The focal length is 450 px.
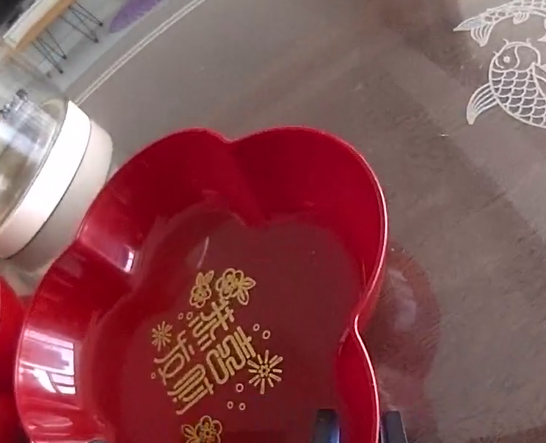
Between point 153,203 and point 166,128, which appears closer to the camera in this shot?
point 153,203

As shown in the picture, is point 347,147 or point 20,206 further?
point 20,206

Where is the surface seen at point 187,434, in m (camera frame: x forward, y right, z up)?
(0.162, -0.036, -0.081)

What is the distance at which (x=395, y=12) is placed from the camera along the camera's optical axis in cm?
24.1

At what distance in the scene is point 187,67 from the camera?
0.322 m

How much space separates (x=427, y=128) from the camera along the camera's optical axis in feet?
0.606

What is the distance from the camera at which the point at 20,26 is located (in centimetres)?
216.0

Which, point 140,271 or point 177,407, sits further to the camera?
point 140,271

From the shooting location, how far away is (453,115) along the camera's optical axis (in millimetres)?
181

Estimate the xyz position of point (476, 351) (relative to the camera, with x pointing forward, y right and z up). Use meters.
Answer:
(0.129, 0.064, -0.040)

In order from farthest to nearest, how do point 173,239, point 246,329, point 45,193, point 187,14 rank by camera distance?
1. point 187,14
2. point 45,193
3. point 173,239
4. point 246,329

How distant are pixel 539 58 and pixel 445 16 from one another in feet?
0.209

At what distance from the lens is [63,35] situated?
227.0 cm

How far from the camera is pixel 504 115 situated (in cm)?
16.9

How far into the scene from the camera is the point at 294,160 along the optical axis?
0.172m

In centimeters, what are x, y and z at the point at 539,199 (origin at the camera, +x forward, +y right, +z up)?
(14.3, 9.4, 1.1)

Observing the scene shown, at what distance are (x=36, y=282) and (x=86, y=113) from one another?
0.165 m

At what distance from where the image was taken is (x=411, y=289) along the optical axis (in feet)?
0.497

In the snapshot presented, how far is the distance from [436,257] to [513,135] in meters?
0.063

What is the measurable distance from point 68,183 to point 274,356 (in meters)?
0.244

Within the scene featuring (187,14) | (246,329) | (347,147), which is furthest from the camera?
(187,14)

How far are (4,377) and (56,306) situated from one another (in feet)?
0.211

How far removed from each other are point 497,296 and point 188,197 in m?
0.141
